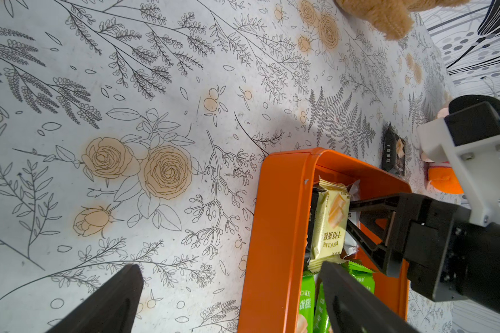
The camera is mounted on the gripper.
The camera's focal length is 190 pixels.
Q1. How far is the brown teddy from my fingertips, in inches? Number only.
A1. 12.1

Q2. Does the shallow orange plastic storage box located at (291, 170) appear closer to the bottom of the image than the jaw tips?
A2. no

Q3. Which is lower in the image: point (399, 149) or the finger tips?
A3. the finger tips

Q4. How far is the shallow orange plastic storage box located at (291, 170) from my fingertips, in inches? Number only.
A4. 3.9

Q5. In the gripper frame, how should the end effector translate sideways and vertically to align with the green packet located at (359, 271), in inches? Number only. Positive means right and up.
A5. (6.1, -4.8)

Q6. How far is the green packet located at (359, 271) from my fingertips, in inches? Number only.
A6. 8.4

